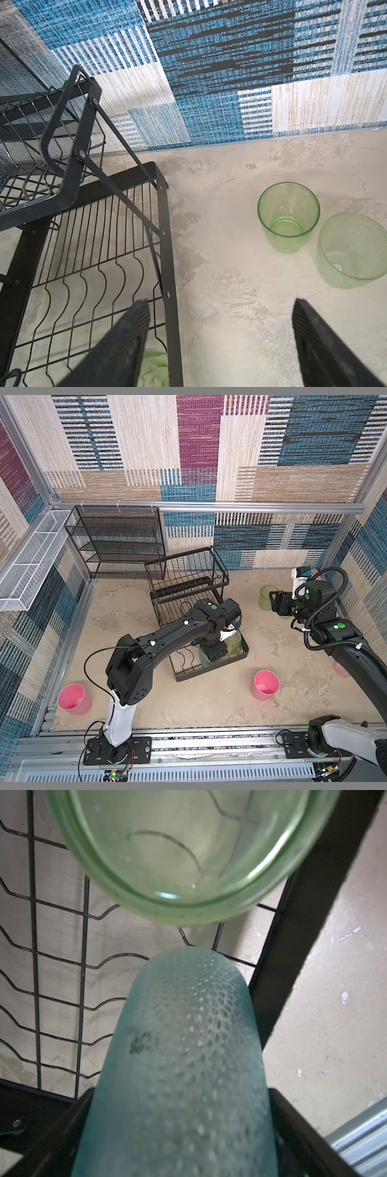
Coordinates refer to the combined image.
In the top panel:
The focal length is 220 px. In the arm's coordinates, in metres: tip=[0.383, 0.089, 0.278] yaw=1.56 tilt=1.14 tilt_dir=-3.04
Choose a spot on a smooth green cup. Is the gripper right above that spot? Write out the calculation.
Smooth green cup: at (288, 217)
Where the gripper would land: (262, 353)
Offset right in the image ≈ 0.070 m
Offset up in the image ≈ 0.186 m
Image right, in the arm's axes = (cos(yaw), sin(yaw)) = (cos(1.56), sin(1.56)) = (0.011, 1.000)
Image up, in the arm's axes = (-sin(yaw), cos(yaw)) = (-1.000, 0.011)
Move = offset right * image right + offset up * image up = 0.070 * (0.011, 1.000) + 0.186 * (-1.000, 0.011) = (-0.185, 0.072) m
New position = tip + move = (0.383, 0.089) + (-0.185, 0.072) = (0.198, 0.161) m
Distance to move = sqrt((-0.185)^2 + 0.072^2) = 0.199 m
Lined up (within 0.02 m)? 0.199 >= 0.02, so no
